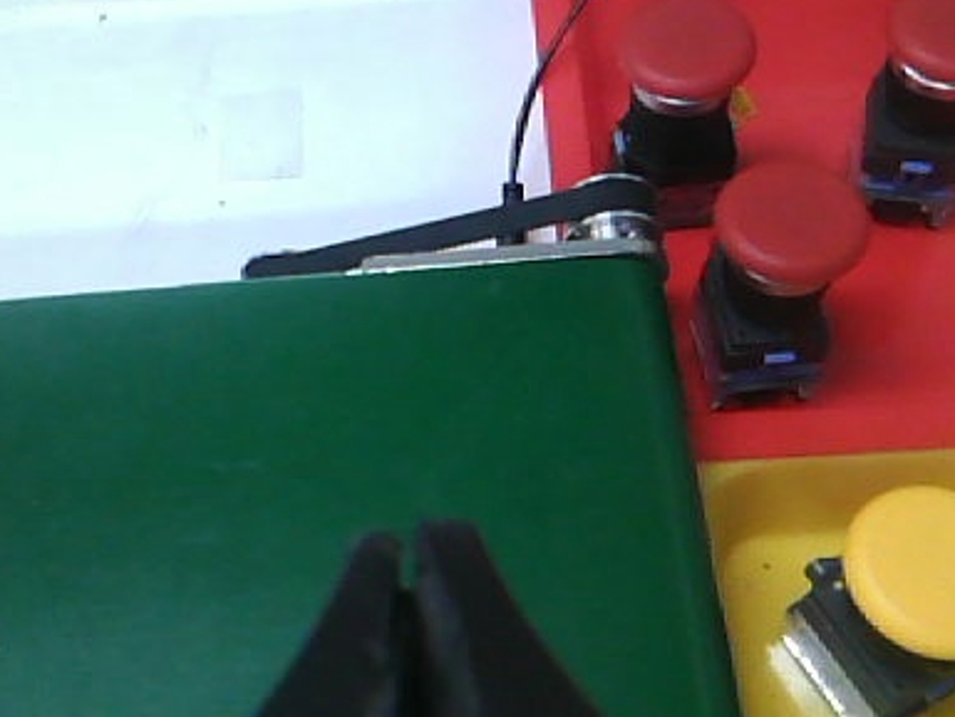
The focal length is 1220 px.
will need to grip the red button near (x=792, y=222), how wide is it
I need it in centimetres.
3.5
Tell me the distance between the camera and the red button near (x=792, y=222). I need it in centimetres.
30.6
